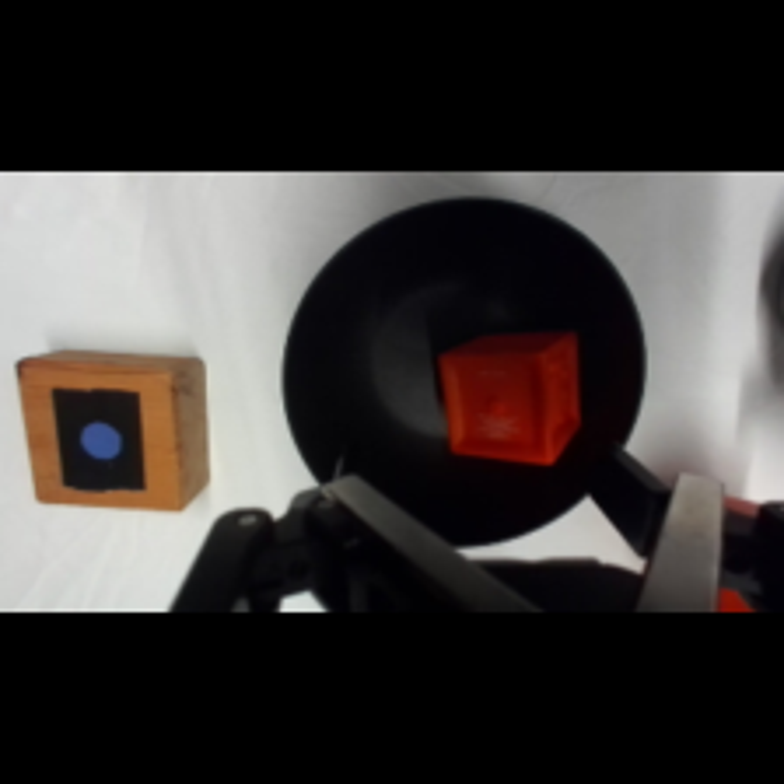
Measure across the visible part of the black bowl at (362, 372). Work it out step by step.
Real span ≈ 17.3 cm
Edges: (312, 290), (625, 438)
Span in the image = √((625 − 312)² + (438 − 290)²) = 346 px
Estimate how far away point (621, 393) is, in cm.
21.5
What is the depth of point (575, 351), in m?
0.236
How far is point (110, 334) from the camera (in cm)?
26.5
